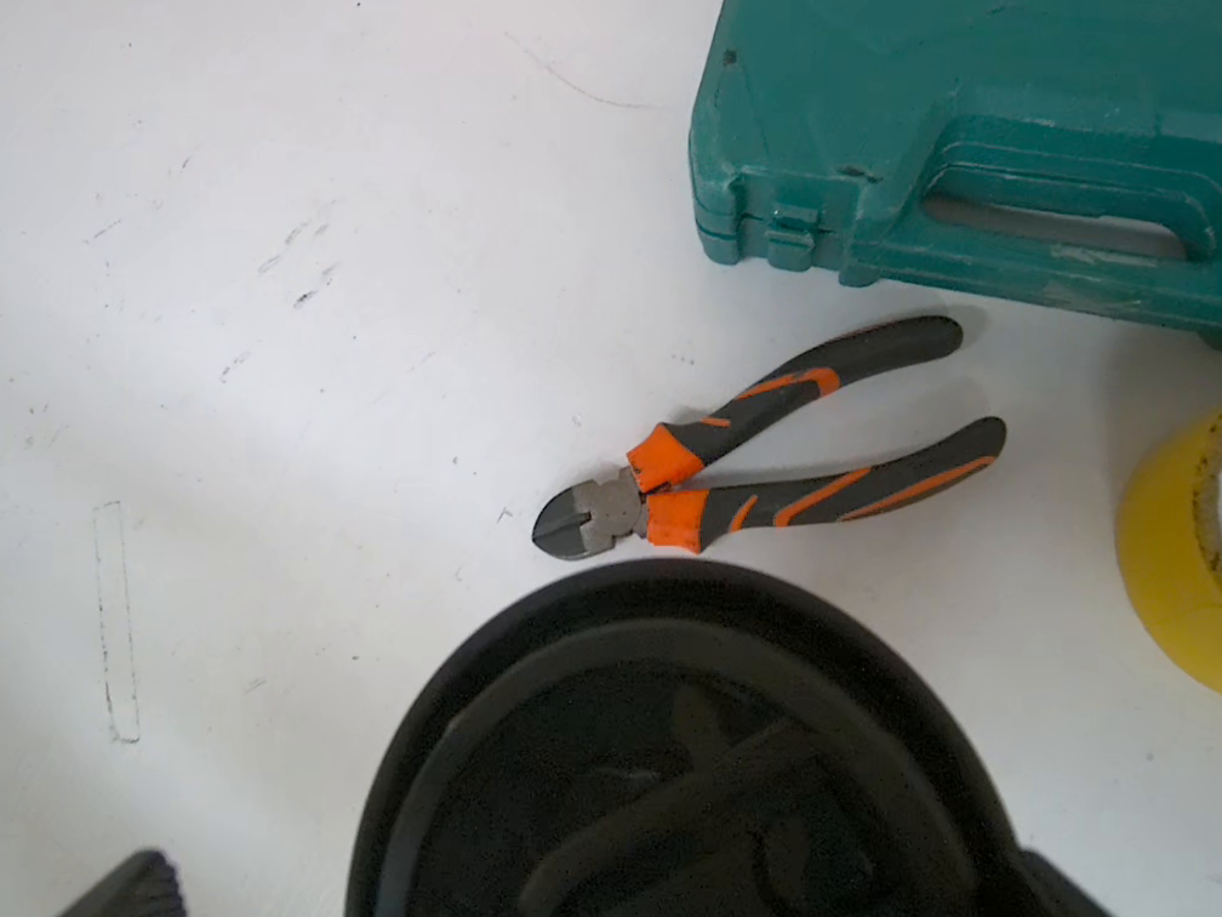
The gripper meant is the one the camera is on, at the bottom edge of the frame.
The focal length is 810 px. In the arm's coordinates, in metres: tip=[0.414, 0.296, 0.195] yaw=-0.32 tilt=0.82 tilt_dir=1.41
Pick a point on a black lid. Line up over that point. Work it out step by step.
Black lid: at (683, 843)
Spot straight below the gripper: (582, 903)
Error right in the image ~ 0.011 m
Error up in the image ~ 0.007 m
Image right, in the arm's axes = (cos(yaw), sin(yaw)) = (cos(-0.32), sin(-0.32)) = (0.949, -0.315)
Image up, in the arm's axes = (-sin(yaw), cos(yaw)) = (0.315, 0.949)
Move = error right * image right + error up * image up = 0.011 * (0.949, -0.315) + 0.007 * (0.315, 0.949) = (0.013, 0.003) m
Target = tip + move = (0.414, 0.296) + (0.013, 0.003) = (0.427, 0.299) m
Distance to move = sqrt(0.013**2 + 0.003**2) = 0.013 m
Lined up to begin with (within 0.02 m)? 0.013 < 0.02, so yes
